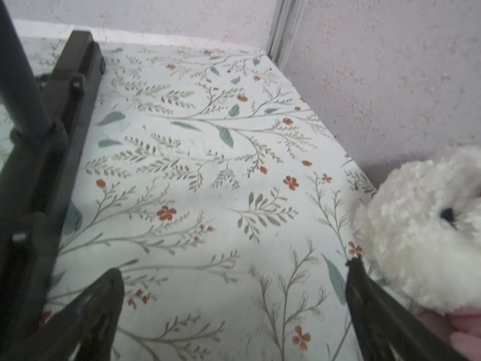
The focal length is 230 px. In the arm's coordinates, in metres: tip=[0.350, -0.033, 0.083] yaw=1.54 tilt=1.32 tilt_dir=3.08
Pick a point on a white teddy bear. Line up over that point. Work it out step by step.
White teddy bear: pixel (459, 229)
Spot straight below the gripper: (220, 332)
Error right in the image ≈ 0.143 m
Error up in the image ≈ 0.042 m
Image right, in the arm's axes = (cos(yaw), sin(yaw)) = (cos(1.54), sin(1.54)) = (0.031, 1.000)
Image up, in the arm's axes = (-sin(yaw), cos(yaw)) = (-1.000, 0.031)
Move = error right · image right + error up · image up = 0.143 · (0.031, 1.000) + 0.042 · (-1.000, 0.031) = (-0.038, 0.144) m
New position = tip + move = (0.350, -0.033) + (-0.038, 0.144) = (0.312, 0.111) m
Distance to move = √((-0.038)² + 0.144²) = 0.149 m
Lined up before moving (within 0.02 m)? 0.149 ≥ 0.02, so no
